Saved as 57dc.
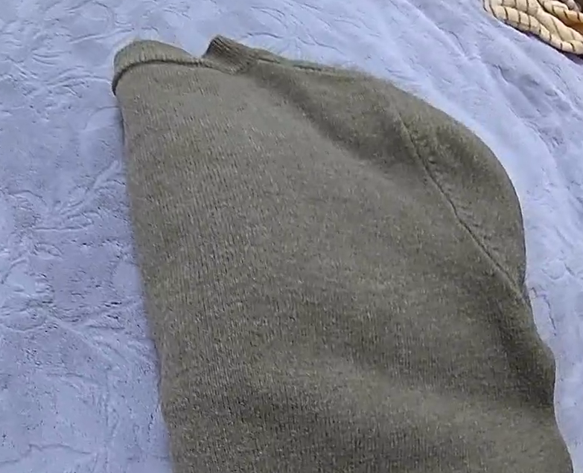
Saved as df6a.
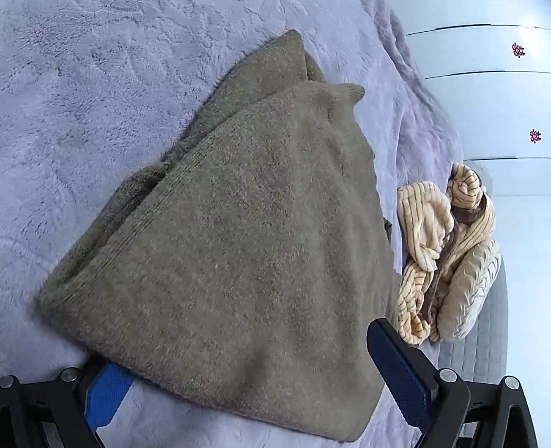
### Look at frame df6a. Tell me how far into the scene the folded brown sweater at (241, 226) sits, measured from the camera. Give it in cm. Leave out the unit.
12.2

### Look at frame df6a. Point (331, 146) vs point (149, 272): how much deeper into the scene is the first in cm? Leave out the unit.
11.1

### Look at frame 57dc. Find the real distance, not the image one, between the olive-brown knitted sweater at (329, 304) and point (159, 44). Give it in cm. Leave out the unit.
19.5

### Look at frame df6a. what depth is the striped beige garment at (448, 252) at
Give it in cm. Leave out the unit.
58.6

